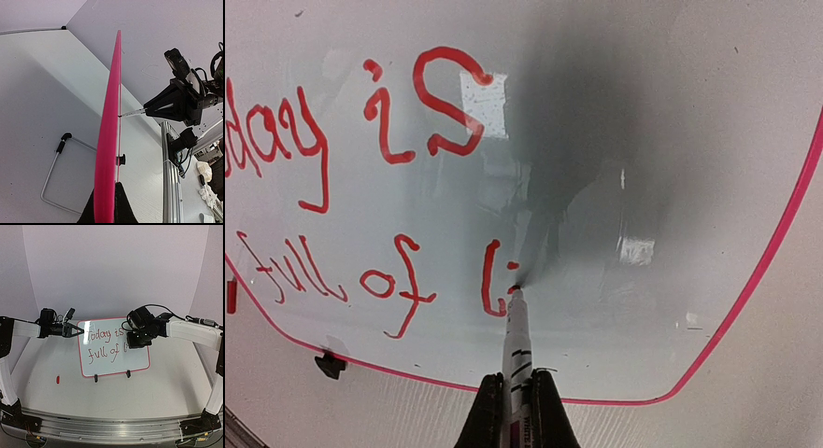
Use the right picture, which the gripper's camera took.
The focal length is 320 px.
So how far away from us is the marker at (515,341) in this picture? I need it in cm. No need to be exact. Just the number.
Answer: 11
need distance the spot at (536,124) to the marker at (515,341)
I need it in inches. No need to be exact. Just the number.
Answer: 3
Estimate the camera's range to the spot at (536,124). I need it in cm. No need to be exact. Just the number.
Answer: 10
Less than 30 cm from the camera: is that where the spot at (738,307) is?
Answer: yes
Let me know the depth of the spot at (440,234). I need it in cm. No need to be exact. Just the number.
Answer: 13
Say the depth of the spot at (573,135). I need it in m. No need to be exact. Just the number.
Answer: 0.10
